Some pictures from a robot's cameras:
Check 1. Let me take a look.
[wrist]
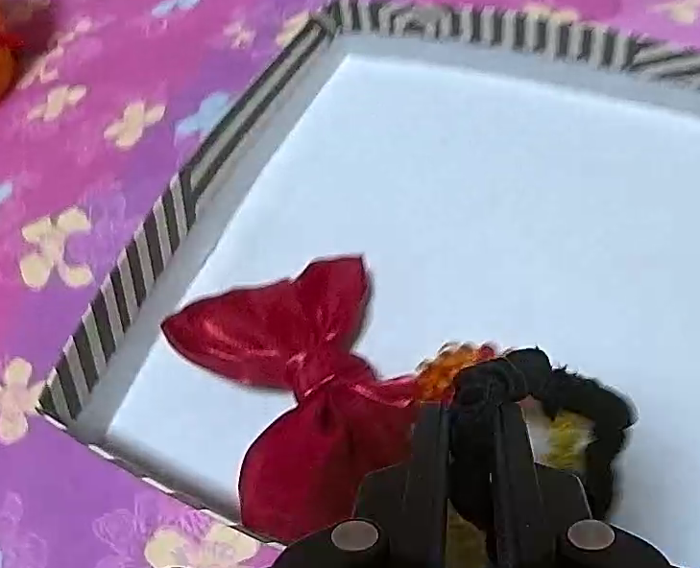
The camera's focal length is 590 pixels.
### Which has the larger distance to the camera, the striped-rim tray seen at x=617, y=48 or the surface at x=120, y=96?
The surface at x=120, y=96

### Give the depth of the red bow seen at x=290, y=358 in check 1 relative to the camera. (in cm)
Roughly 17.8 cm

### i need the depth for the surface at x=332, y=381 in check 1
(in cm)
Roughly 17.1 cm

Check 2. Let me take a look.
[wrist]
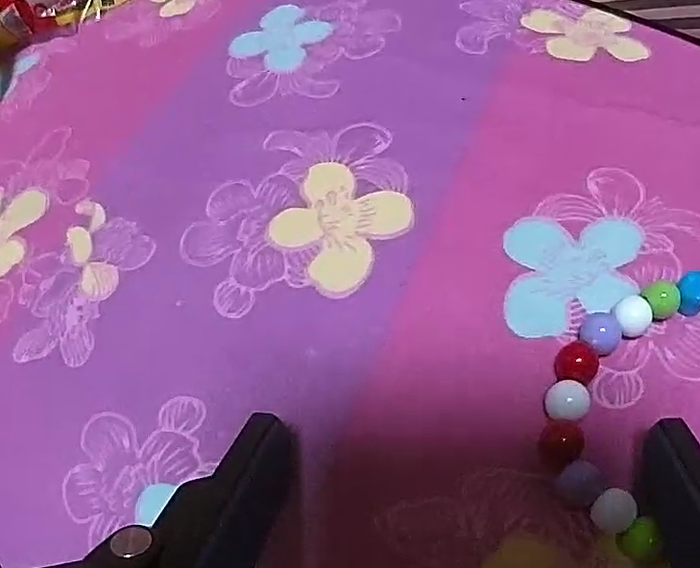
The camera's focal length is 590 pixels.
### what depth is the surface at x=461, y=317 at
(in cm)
Roughly 13.7 cm

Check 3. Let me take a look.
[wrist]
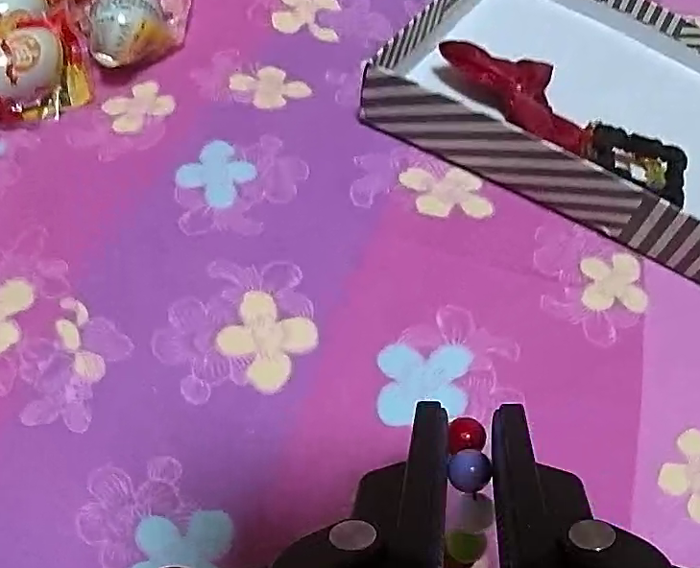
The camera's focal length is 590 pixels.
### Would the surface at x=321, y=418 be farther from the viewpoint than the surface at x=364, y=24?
No

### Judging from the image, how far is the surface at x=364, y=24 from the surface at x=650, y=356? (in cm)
Roughly 26.2 cm

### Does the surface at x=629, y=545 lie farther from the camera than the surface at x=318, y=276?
No

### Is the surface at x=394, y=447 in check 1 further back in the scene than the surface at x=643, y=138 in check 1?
No

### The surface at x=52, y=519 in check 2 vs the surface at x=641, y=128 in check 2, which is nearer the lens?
The surface at x=52, y=519 in check 2

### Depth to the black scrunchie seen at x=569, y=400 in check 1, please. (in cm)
Roughly 15.6 cm

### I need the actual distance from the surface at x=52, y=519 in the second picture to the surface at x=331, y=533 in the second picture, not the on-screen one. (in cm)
Roughly 7.3 cm

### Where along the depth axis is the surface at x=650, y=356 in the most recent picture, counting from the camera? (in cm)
Roughly 23.6 cm

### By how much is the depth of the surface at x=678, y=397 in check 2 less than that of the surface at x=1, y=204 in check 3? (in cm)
13.7 cm

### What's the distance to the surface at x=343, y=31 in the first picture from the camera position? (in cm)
Roughly 28.3 cm

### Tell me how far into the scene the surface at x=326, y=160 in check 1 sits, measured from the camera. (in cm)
Roughly 25.4 cm

